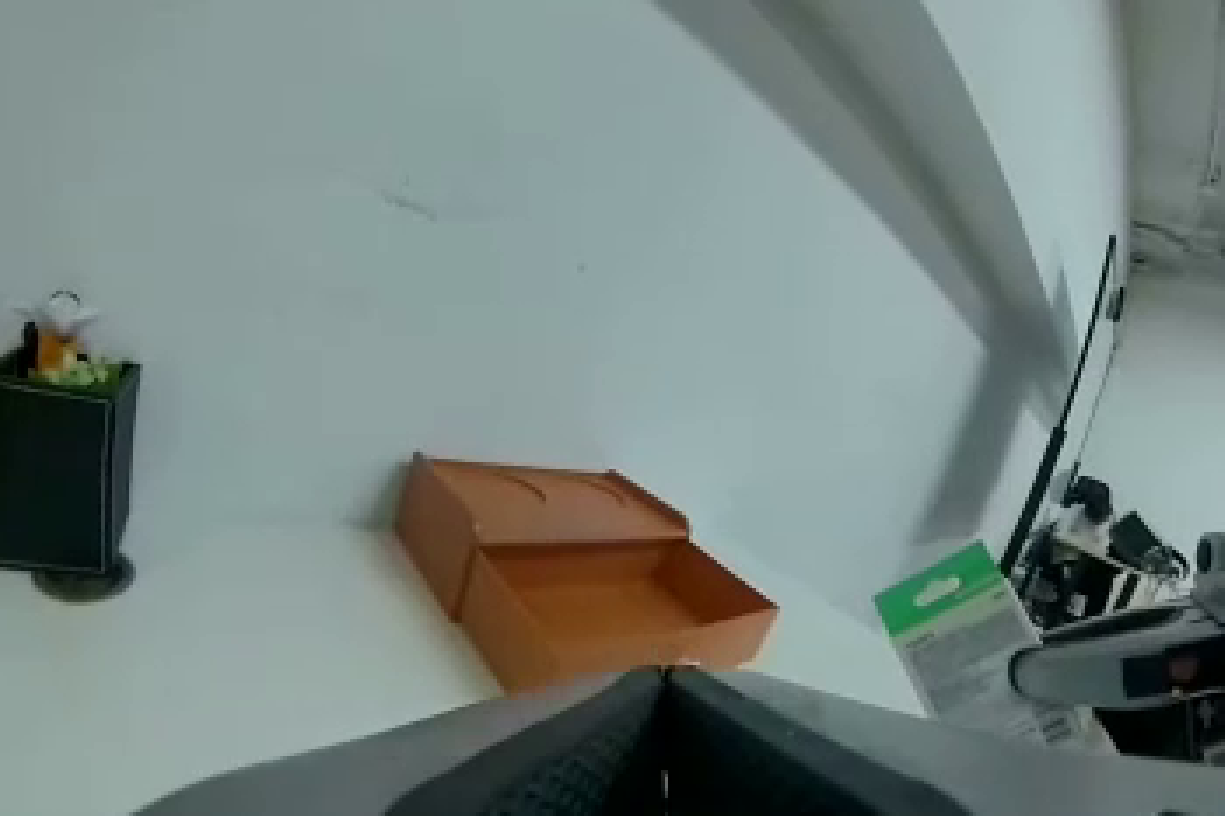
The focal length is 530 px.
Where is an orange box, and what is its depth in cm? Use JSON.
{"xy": [579, 565], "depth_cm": 47.5}
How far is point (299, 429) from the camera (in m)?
0.398
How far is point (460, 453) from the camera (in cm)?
50.8
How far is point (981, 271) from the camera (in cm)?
135.9
